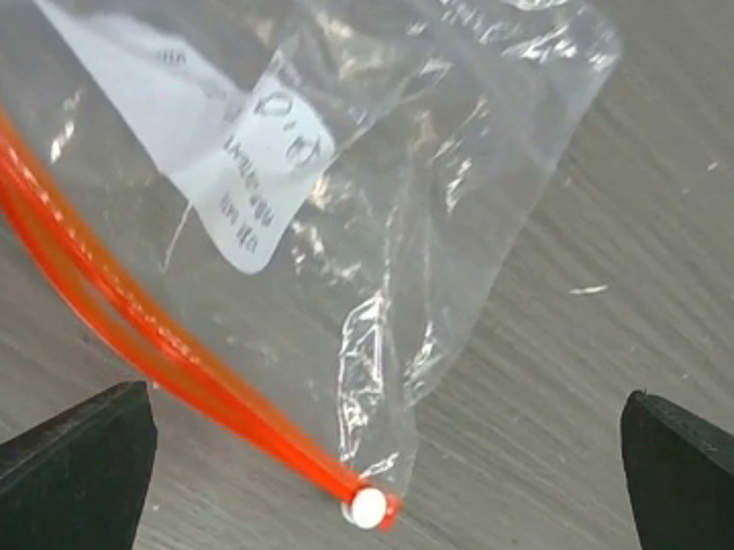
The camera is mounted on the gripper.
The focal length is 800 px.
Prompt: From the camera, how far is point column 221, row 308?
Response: 31.5 centimetres

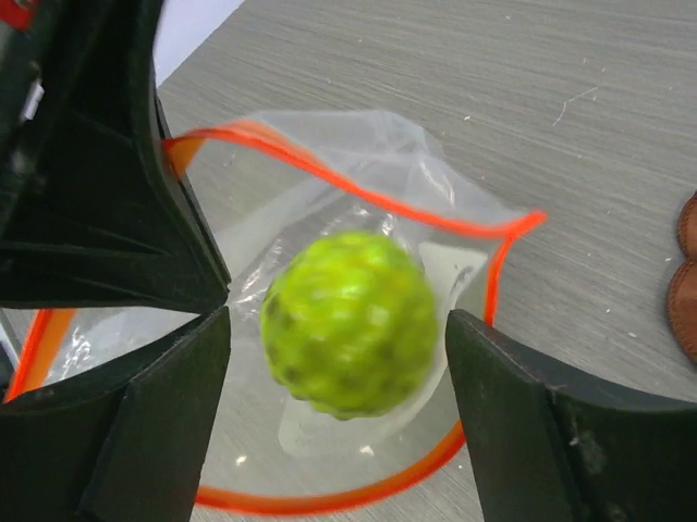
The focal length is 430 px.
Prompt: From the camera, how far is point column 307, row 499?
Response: 31.5 centimetres

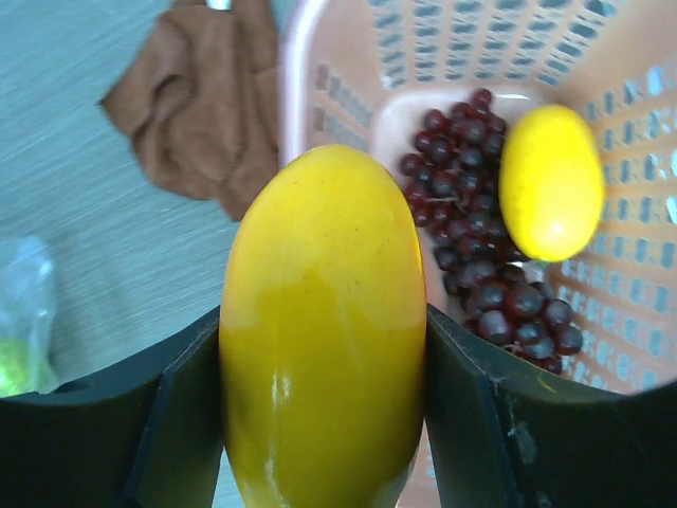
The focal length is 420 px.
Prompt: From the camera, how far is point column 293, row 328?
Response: 9.3 centimetres

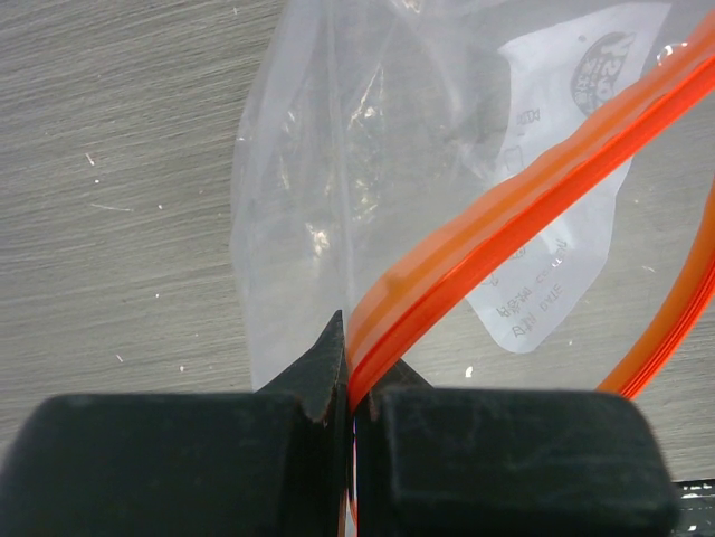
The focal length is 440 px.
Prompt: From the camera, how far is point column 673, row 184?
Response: 30.3 centimetres

